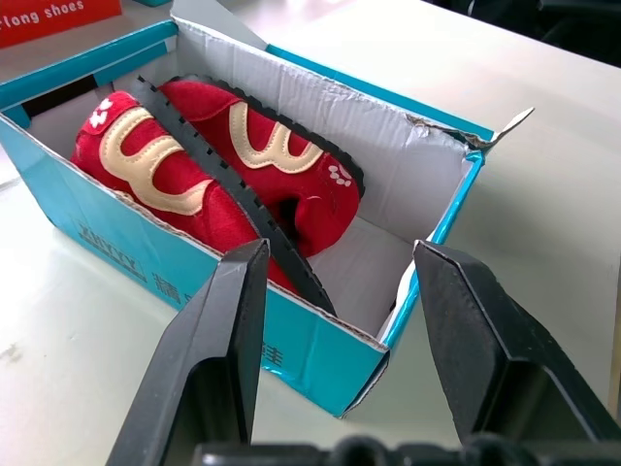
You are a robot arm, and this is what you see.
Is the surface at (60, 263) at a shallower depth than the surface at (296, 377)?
nope

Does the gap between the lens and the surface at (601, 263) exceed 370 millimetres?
nope

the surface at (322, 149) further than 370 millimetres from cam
nope

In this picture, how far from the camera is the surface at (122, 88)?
roughly 219 millimetres

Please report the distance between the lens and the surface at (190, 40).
roughly 235 millimetres

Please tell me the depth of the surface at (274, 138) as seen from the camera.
roughly 216 millimetres

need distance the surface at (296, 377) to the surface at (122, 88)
roughly 187 millimetres

